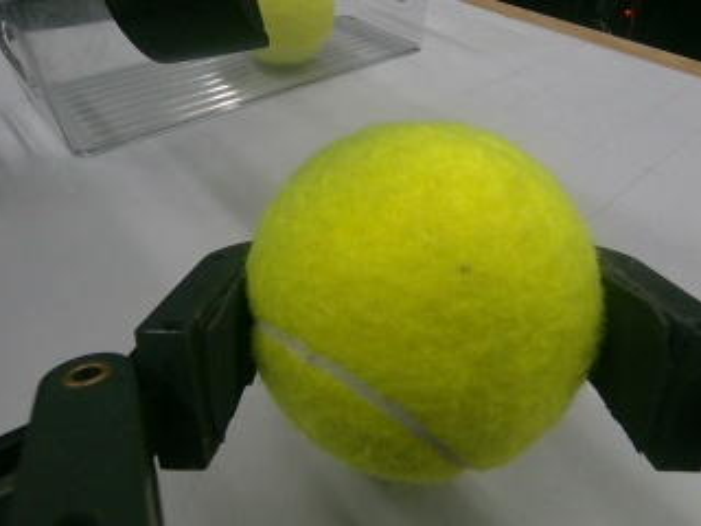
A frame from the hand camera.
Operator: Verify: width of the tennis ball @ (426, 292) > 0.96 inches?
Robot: yep
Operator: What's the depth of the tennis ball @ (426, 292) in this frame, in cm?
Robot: 5.5 centimetres
